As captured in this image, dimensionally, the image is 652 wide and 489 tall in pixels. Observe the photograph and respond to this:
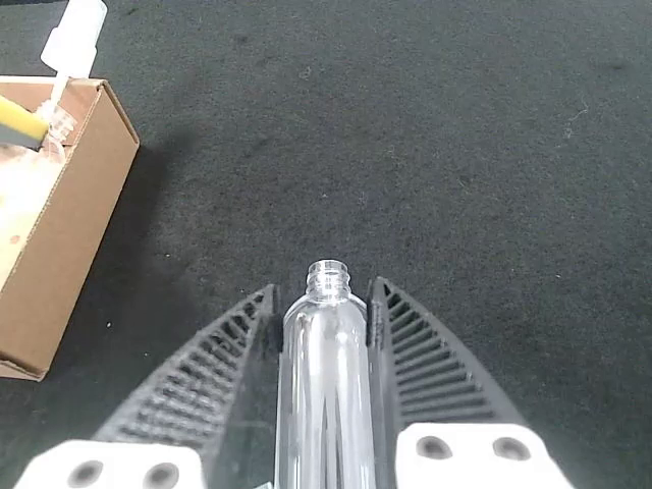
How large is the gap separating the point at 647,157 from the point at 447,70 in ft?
0.425

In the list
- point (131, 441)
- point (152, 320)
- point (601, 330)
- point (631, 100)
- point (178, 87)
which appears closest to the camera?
point (131, 441)

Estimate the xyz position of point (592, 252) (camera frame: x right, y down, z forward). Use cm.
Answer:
(13.4, 0.6, 22.8)

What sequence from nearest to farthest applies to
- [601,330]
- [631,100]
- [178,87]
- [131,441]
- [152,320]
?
[131,441] → [601,330] → [152,320] → [631,100] → [178,87]

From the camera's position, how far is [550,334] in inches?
8.24

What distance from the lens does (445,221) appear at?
24.9 centimetres

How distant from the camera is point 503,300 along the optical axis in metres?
0.221

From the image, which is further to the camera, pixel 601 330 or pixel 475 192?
pixel 475 192

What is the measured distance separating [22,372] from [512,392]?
22.1 centimetres

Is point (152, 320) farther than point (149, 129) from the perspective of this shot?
No

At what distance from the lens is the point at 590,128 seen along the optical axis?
10.60 inches

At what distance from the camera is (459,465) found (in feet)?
0.244

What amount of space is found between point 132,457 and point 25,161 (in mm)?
287

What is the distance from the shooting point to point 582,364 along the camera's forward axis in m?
0.201

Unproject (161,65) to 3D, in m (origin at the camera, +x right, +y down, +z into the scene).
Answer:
(-0.119, -0.131, 0.348)

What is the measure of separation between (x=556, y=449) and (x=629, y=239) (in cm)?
11.1

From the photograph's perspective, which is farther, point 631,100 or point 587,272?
point 631,100

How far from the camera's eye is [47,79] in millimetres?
250

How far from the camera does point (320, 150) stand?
28.7cm

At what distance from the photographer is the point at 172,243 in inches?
10.32

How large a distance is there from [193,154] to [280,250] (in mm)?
96

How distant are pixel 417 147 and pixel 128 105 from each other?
0.204m

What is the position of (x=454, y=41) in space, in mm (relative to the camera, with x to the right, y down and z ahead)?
(95, -139, 326)
